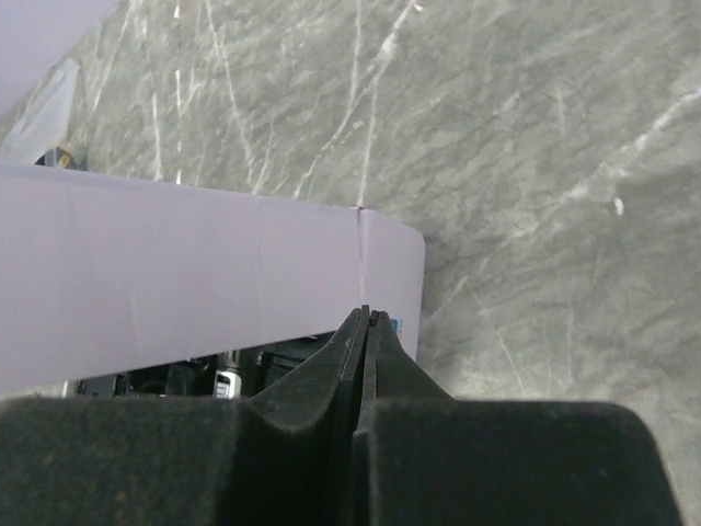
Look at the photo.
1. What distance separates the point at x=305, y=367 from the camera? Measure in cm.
9.8
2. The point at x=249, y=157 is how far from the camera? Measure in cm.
38.8
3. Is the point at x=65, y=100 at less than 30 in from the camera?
yes
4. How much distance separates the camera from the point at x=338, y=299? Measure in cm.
21.1
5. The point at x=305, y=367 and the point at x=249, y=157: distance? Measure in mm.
317
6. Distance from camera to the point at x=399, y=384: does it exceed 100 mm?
no
